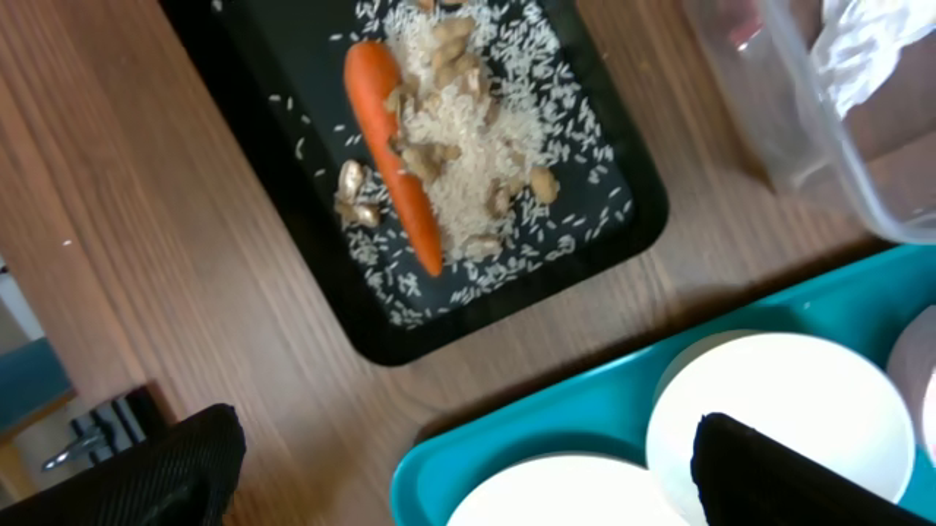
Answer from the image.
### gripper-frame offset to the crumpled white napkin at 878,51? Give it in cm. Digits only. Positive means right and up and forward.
[19.0, 6.5, 16.9]

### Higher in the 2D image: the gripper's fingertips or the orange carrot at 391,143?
The orange carrot at 391,143

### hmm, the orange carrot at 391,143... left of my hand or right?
left

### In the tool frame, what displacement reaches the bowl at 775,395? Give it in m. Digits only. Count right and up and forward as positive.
[0.152, -0.089, 0.111]

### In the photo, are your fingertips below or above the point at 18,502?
Above

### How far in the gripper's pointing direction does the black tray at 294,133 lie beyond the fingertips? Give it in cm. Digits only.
22.7

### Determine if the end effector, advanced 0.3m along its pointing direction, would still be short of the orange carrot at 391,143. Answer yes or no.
No

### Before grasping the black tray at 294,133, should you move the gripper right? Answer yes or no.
No

